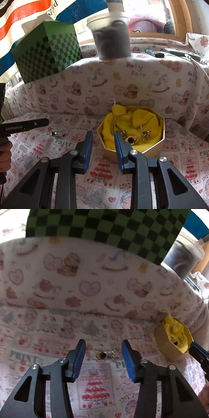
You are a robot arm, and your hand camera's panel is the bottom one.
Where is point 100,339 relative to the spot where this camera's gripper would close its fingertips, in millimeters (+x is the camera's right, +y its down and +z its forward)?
(-5, 7, 40)

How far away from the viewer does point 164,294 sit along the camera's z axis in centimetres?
18.3

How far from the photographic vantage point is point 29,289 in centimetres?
12.8

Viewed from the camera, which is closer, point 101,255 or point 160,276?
point 101,255

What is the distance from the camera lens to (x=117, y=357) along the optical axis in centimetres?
15.6

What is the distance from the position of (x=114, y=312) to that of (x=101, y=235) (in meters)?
0.154

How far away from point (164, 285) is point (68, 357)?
0.649 feet

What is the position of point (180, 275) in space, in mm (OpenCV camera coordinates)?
(174, -88, 164)

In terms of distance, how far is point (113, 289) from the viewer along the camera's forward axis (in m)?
0.162

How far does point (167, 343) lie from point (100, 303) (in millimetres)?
166

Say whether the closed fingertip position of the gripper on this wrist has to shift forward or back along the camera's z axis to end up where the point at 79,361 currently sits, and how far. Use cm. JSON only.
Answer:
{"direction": "back", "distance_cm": 4.9}

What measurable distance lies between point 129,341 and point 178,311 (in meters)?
0.192

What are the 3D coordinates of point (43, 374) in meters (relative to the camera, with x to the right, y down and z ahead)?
(-0.050, 0.049, 0.058)

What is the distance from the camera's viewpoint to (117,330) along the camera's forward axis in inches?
7.69

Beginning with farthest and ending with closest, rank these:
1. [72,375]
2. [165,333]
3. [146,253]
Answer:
[165,333]
[146,253]
[72,375]

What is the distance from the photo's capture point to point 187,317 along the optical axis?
27.2cm

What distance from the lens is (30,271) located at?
0.347 ft

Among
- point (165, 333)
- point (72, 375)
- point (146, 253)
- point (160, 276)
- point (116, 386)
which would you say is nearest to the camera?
point (72, 375)

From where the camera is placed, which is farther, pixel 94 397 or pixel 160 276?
pixel 160 276

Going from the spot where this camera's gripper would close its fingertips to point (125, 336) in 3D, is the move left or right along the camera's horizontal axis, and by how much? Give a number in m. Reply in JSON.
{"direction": "right", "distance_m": 0.045}

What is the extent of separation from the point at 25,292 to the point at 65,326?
0.320ft

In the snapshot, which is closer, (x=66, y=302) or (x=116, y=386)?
(x=116, y=386)

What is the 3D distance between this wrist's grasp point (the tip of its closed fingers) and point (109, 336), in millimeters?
52

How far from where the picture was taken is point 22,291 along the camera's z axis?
127 mm

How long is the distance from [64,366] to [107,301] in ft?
0.453

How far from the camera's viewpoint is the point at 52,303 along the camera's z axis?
0.162m

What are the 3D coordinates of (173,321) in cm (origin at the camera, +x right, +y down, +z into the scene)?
(19.6, 2.1, 22.8)
